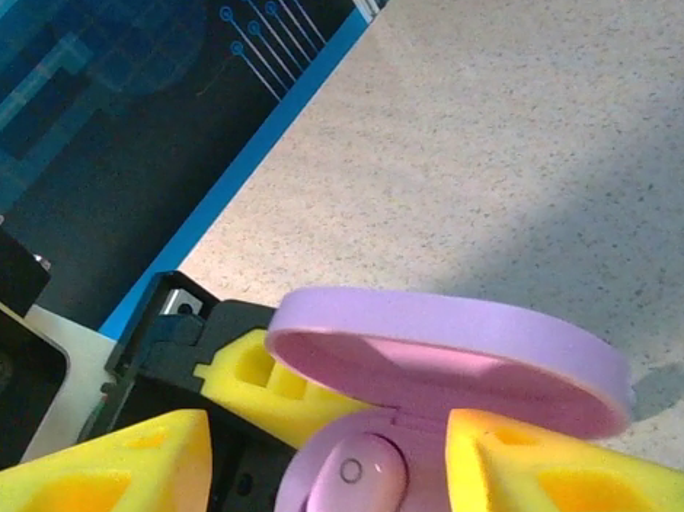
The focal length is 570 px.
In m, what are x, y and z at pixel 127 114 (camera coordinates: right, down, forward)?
(-0.249, -0.165, 0.643)

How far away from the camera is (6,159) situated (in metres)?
0.576

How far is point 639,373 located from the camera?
33.8 centimetres

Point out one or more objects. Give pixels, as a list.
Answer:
- earbud (354, 492)

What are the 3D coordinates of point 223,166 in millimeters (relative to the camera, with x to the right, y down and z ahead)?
(-157, -119, 746)

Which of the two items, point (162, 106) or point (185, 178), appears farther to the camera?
point (185, 178)

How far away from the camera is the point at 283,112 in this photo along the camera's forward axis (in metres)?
0.753

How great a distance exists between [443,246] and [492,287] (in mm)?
61

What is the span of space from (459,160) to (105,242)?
425 millimetres

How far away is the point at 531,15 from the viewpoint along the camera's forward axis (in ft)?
1.894

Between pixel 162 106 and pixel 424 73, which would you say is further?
pixel 162 106

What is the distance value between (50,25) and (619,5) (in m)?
0.560

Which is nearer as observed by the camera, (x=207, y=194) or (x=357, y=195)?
(x=357, y=195)

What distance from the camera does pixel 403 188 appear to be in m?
0.533

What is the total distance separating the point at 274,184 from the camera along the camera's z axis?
2.141ft

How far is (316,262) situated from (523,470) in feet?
1.539

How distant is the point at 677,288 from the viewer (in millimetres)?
352

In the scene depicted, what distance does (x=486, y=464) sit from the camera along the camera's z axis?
7.5 cm
